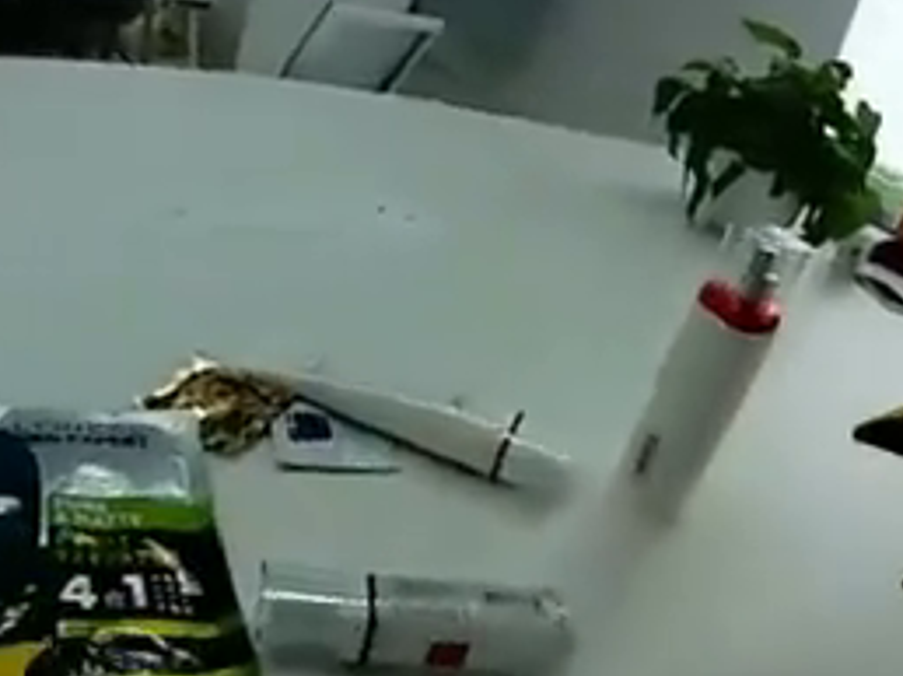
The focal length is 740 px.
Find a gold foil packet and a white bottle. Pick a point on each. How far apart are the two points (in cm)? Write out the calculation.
Gold foil packet: at (232, 401), depth ~ 36.7 cm
White bottle: at (705, 376), depth ~ 37.2 cm
Gap across the image ~ 24.6 cm
Depth gap = 37.2 - 36.7 = 0.5 cm
Total distance = sqrt(gap across the image**2 + depth gap**2) = sqrt(24.6**2 + 0.5**2) = 24.6 cm
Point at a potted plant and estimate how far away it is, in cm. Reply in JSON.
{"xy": [785, 124], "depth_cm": 100.1}
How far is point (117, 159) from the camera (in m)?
0.611
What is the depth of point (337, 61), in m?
1.325
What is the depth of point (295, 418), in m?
0.374
